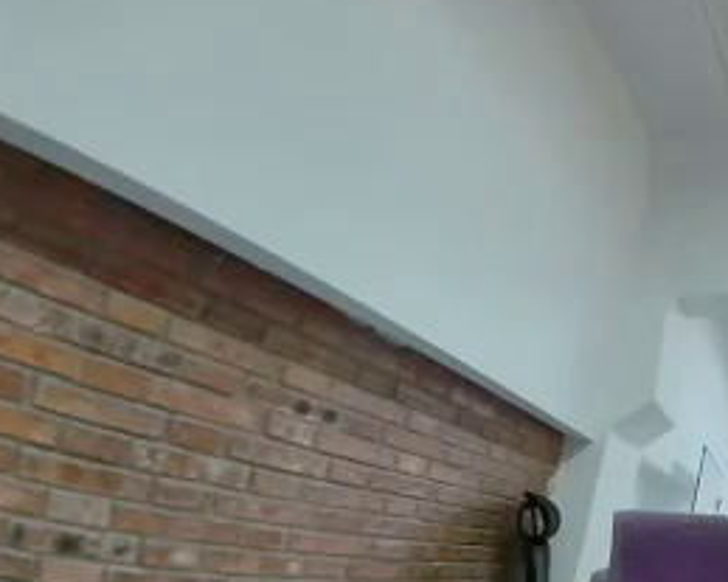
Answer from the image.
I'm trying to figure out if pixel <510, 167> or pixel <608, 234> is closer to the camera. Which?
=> Pixel <510, 167>
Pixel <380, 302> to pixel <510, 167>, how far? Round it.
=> 0.6 m
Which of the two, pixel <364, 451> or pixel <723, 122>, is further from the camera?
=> Pixel <723, 122>
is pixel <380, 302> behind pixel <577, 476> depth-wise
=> No
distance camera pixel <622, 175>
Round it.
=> 1.8 m
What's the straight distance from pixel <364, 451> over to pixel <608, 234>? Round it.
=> 1.3 m
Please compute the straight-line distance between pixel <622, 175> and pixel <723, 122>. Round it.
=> 0.8 m
